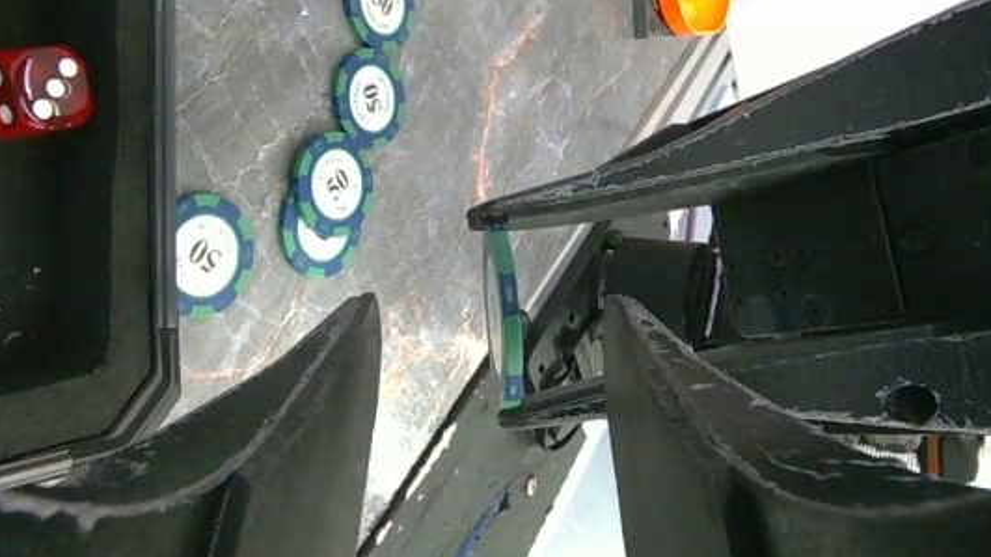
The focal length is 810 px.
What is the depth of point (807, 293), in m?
0.20
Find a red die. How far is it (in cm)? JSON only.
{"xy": [30, 94], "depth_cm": 16.1}
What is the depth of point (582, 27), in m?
0.48
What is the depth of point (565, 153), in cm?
46.5
